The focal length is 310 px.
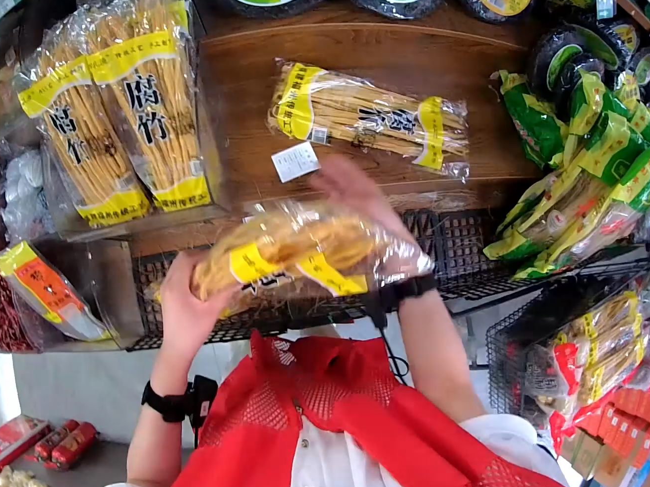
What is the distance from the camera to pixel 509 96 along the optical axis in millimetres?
550

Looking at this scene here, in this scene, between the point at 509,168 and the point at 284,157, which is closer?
the point at 284,157

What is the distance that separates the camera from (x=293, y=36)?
0.412m

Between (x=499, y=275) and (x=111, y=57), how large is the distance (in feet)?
3.081

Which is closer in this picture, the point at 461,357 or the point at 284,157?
the point at 461,357

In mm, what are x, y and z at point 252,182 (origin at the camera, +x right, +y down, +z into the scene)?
(-131, -110, 536)

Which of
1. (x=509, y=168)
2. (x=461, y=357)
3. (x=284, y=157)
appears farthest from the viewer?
(x=509, y=168)

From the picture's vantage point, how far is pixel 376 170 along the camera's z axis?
545 millimetres

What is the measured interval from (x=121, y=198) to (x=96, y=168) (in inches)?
2.91

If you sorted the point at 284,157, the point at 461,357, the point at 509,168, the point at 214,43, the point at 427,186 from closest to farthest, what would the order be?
the point at 461,357 < the point at 214,43 < the point at 284,157 < the point at 509,168 < the point at 427,186

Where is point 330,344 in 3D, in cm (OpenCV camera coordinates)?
(1.1, 18.4, 53.7)

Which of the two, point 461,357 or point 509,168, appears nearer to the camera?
point 461,357

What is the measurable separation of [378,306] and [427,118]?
1.195 ft

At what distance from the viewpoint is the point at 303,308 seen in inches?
26.28

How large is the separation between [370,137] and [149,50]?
0.376 metres

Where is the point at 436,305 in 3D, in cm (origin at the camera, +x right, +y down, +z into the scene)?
(13.8, 7.5, 35.3)

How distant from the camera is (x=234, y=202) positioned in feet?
1.787

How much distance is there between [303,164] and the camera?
53.5 centimetres

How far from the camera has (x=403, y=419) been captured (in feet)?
0.867

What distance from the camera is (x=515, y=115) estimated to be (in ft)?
1.708

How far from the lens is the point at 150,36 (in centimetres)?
26.1

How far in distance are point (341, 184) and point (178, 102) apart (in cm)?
25.8

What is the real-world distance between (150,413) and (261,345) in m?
0.263
